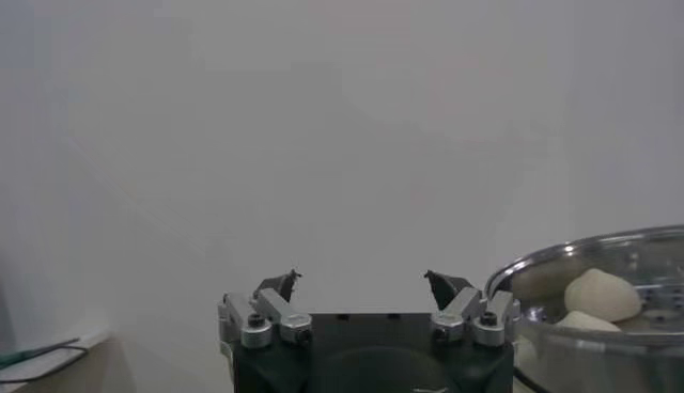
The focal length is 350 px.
Which of point column 661, row 305 and point column 513, row 83 is the camera farther from? Answer in a sentence.
Answer: In terms of distance to the camera, between point column 661, row 305 and point column 513, row 83 the larger belongs to point column 513, row 83.
Please verify whether the lens is less than 35 cm from point column 150, row 295. (Y/N)
Answer: N
how far away is point column 36, row 31 from the camera in this shot
Answer in a sentence.
Answer: The distance from the camera to point column 36, row 31 is 64.1 cm.
Give me the range from the camera to point column 327, row 40. Answer in a sentence.
Answer: In camera coordinates, point column 327, row 40 has a depth of 62.9 cm.
Is point column 234, row 44 in excess of 110 cm from the lens? (Y/N)
Answer: N
Are the camera and point column 160, row 189 separated by more than 80 cm? (Y/N)
Answer: N
